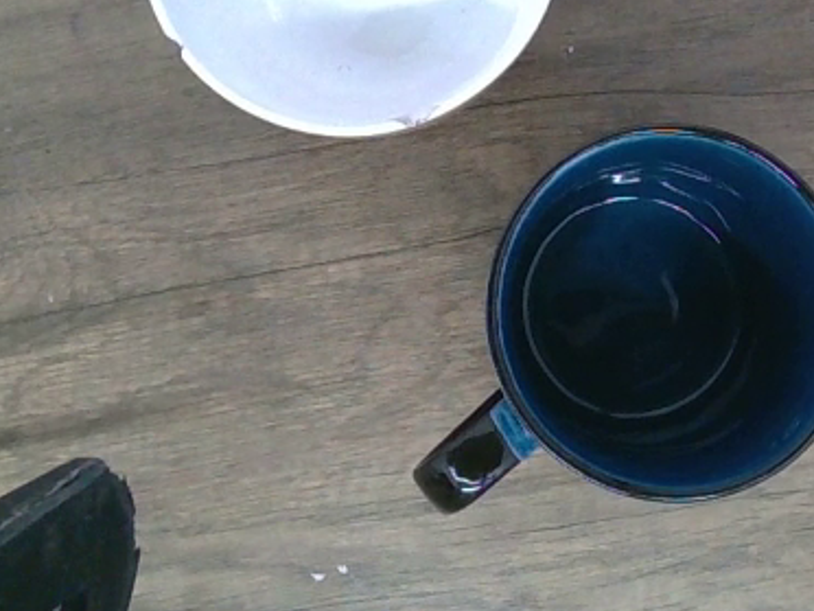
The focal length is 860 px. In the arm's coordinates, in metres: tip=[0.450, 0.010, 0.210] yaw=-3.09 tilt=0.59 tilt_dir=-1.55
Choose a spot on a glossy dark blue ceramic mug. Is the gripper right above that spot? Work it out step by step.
Glossy dark blue ceramic mug: at (675, 292)
Where the gripper would land: (521, 420)
Gap right in the image ≈ 0.051 m
Gap up in the image ≈ 0.033 m
Image right, in the arm's axes = (cos(yaw), sin(yaw)) = (cos(-3.09), sin(-3.09)) = (-0.999, -0.052)
Image up, in the arm's axes = (-sin(yaw), cos(yaw)) = (0.052, -0.999)
Move = gap right × image right + gap up × image up = 0.051 × (-0.999, -0.052) + 0.033 × (0.052, -0.999) = (-0.049, -0.036) m
New position = tip + move = (0.450, 0.010) + (-0.049, -0.036) = (0.401, -0.026) m
Length of the move = √((-0.049)² + (-0.036)²) = 0.061 m
Lined up (within 0.02 m)? 0.061 ≥ 0.02, so no
